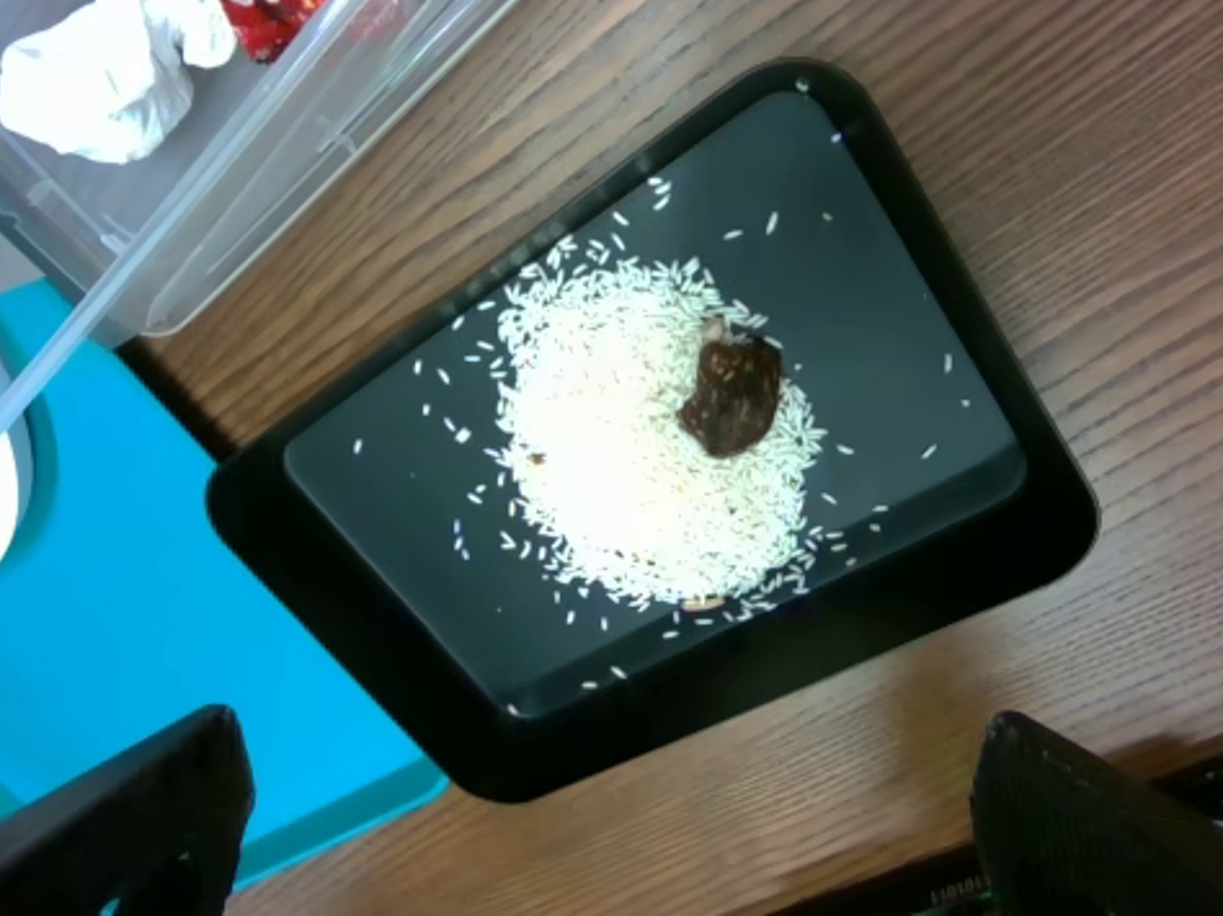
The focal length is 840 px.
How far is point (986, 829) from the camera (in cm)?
9.3
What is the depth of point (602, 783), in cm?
40.5
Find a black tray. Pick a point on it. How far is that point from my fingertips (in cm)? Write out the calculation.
Where the fingertips would meet: pixel (604, 756), depth ≈ 9.5 cm
Black tray: pixel (439, 623), depth ≈ 37.2 cm
Ahead = object depth − fingertip depth = 37.2 − 9.5 = 27.7 cm
Right of the fingertips ≈ -7.4 cm
Down from the fingertips ≈ 4.3 cm
Distance = √(ahead² + right² + down²) = √(27.7² + (-7.4)² + 4.3²) = 29.0 cm
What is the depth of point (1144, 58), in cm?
23.9
